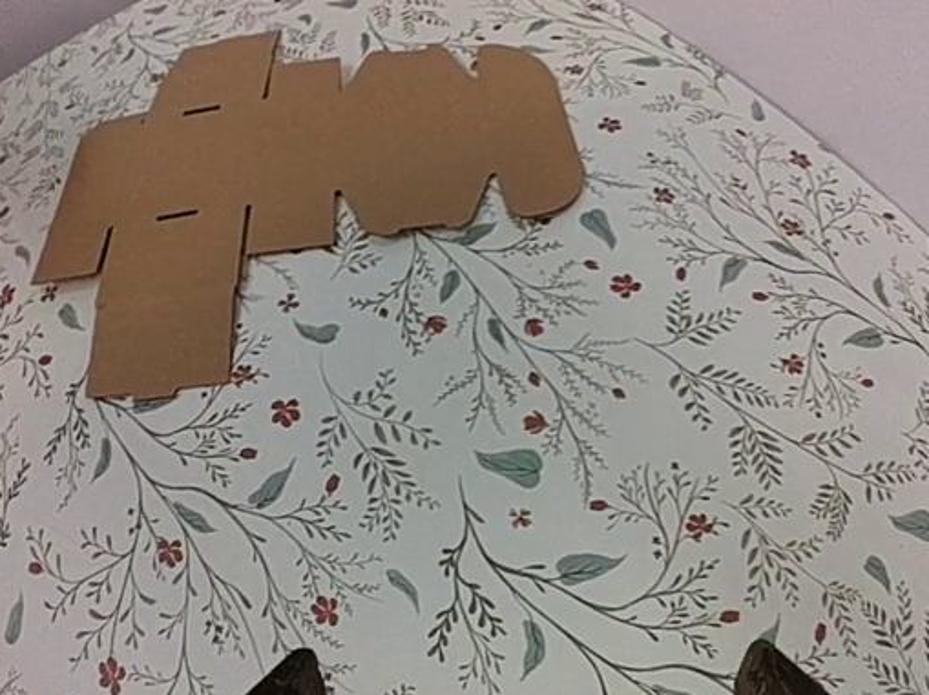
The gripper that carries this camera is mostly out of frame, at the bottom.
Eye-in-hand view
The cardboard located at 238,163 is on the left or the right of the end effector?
Left, that's it.

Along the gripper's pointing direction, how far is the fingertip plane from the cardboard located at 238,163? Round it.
Roughly 34 centimetres ahead of the tips.

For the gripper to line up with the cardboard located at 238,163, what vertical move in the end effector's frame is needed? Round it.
5 centimetres up.

